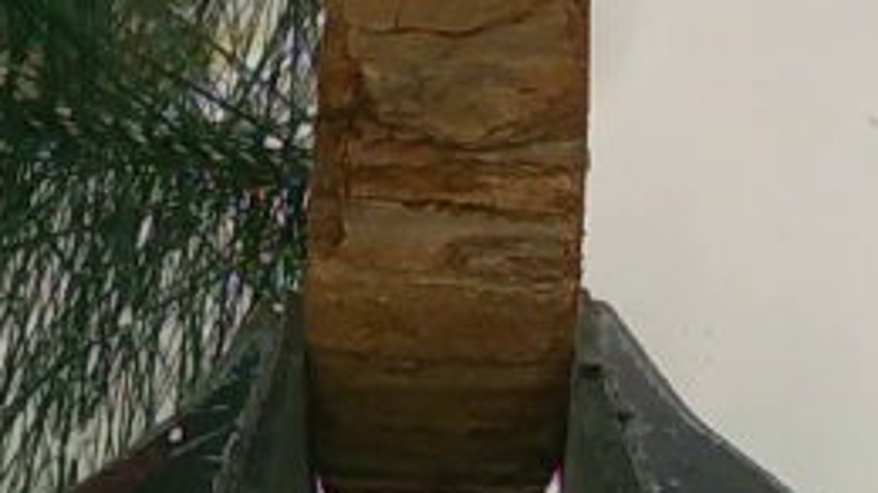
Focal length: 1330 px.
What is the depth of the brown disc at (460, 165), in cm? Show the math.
True span: about 2.5 cm
Opposite edges: (315, 157), (585, 172)
Span in pixels = sqrt((585 - 315)^2 + (172 - 157)^2) = 270 px
Depth = focal length * true span / span in pixels = 1330 * 2.5 / 270 = 12.3 cm
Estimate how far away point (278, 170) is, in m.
0.168
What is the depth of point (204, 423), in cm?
10.2
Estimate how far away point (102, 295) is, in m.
0.165
